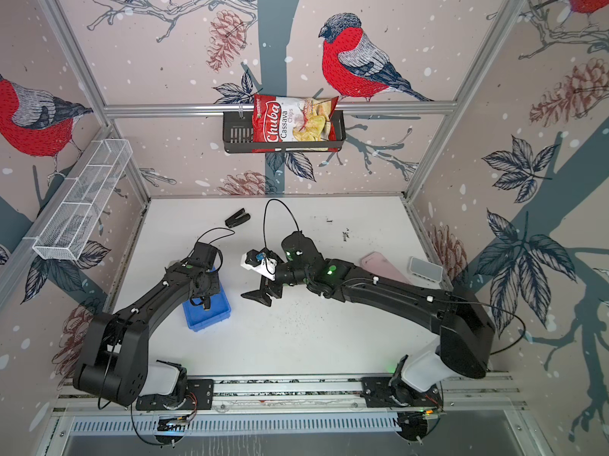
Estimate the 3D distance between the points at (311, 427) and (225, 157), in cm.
93.4
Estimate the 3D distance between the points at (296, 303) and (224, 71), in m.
0.785
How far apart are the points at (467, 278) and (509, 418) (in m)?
0.386
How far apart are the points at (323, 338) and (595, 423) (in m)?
0.581
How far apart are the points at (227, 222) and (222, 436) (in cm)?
68.7
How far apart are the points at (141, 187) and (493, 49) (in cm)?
131.0
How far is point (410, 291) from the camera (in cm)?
49.8
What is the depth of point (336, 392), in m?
0.760
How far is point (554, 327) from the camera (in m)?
0.649
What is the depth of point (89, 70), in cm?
84.5
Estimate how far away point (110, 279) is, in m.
1.011
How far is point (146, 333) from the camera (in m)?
0.442
